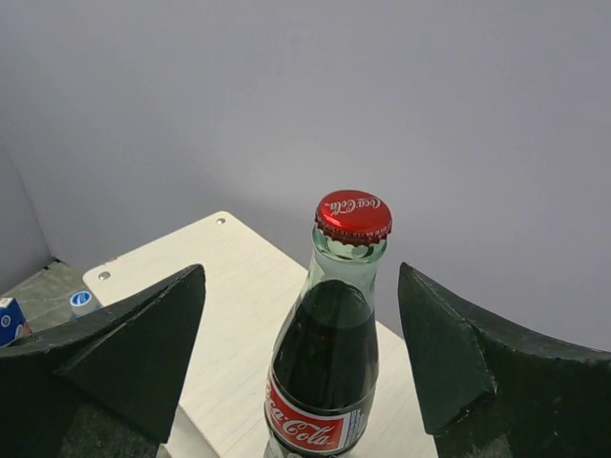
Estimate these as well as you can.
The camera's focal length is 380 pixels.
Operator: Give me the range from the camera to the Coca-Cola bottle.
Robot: 166 millimeters
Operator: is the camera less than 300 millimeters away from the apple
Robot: This photo doesn't show any apple.
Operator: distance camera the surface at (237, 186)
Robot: 541 millimeters
